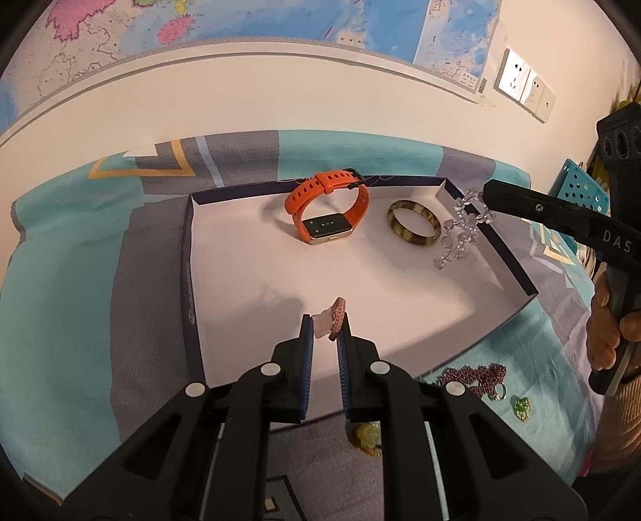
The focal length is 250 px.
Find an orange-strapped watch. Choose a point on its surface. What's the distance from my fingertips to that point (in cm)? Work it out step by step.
Where the fingertips would meet: pixel (322, 322), depth ≈ 13.1 cm
Orange-strapped watch: pixel (330, 227), depth ≈ 21.2 cm
Ahead = object depth − fingertip depth = 21.2 − 13.1 = 8.1 cm
Right of the fingertips ≈ 0.7 cm
Down from the fingertips ≈ -6.2 cm
Distance = √(ahead² + right² + down²) = √(8.1² + 0.7² + (-6.2)²) = 10.2 cm
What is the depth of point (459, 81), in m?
0.251
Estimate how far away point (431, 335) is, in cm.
17.1
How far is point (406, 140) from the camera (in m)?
0.312
